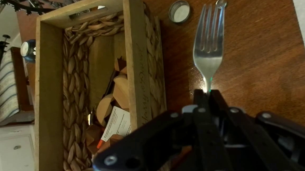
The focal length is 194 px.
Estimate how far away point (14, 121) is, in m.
1.575
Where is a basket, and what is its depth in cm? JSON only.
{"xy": [136, 65], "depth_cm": 27.2}
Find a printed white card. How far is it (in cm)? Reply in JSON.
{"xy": [119, 121], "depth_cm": 38.0}
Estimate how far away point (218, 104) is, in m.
0.140
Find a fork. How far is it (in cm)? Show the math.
Position in the image: (208, 61)
Endpoints: (193, 43), (223, 45)
Size in pixels = √((223 - 193)² + (45 - 43)²) = 30 px
True size ≈ 2.7 cm
Distance from the camera = focal length × true size / size in pixels = 194 × 2.7 / 30 = 17.5 cm
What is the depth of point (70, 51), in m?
0.396
